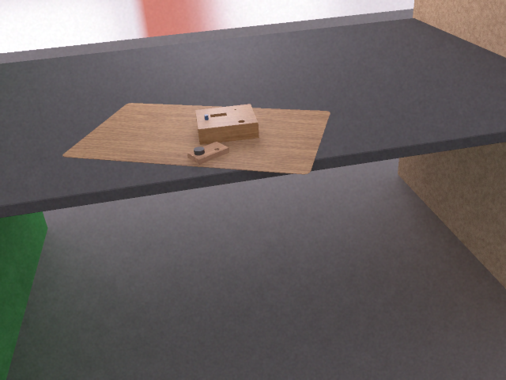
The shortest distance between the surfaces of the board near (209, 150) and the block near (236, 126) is 1.8 cm.
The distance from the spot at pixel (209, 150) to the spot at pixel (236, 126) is 9.6 cm.
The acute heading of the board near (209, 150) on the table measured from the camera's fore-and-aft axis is 53°.
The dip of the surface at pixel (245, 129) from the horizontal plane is 90°.
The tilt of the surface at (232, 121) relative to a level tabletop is 1°.
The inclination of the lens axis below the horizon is 31°.
